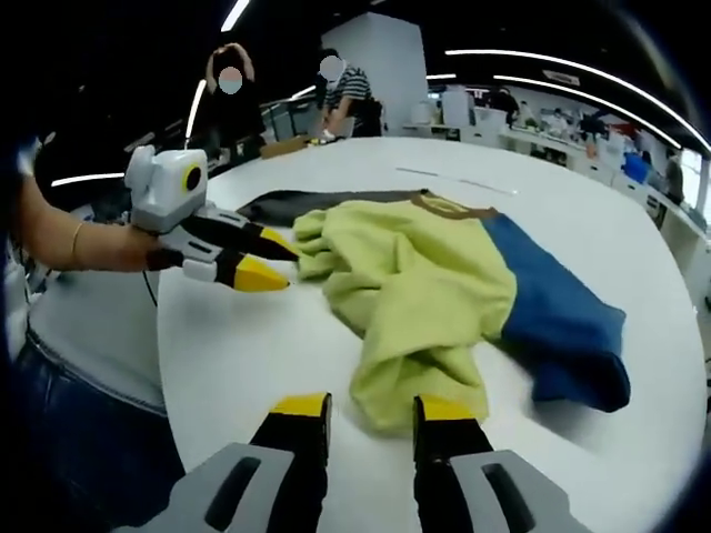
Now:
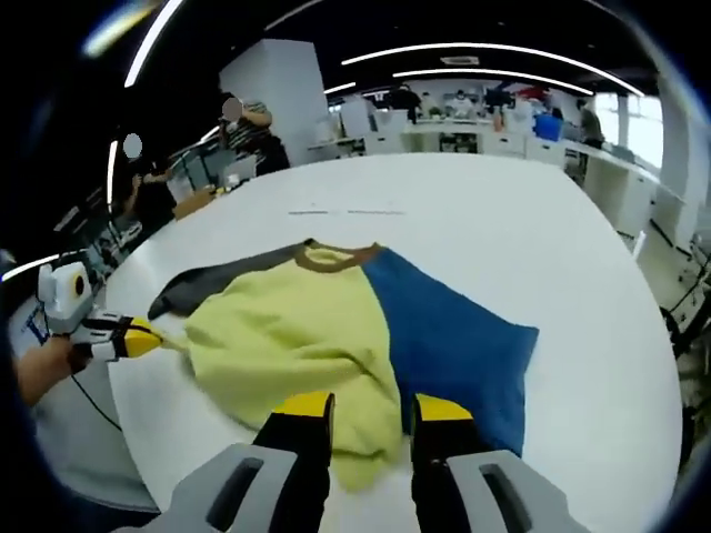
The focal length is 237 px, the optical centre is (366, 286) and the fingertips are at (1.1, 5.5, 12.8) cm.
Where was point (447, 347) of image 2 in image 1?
[562, 302]
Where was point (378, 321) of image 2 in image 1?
[500, 268]
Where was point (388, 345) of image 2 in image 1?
[513, 289]
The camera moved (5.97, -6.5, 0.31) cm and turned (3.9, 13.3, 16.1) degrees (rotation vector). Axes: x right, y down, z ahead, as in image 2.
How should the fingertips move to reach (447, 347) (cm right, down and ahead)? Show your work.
In image 1: (562, 302)
Lens distortion: too large to triangulate
Depth ≈ 17.9 cm
Right of the camera ≈ 6.5 cm
Down from the camera ≈ 4.9 cm
Offset = (right, down, depth) - fingertips = (6.5, 4.9, 17.9) - (1.1, 5.5, 12.8) = (5.4, -0.6, 5.1) cm
Between the fingers? no
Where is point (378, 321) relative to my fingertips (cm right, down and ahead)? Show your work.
In image 1: (500, 268)
Lens distortion: too large to triangulate
Depth ≈ 21.8 cm
Right of the camera = (x - centre x) · depth / focal length = (378 - 366) · 21.8 / 237 = 1.1 cm
Down from the camera = (y - centre y) · depth / focal length = (321 - 286) · 21.8 / 237 = 3.2 cm
Offset = (right, down, depth) - fingertips = (1.1, 3.2, 21.8) - (1.1, 5.5, 12.8) = (0.0, -2.3, 9.0) cm
Between the fingers? no
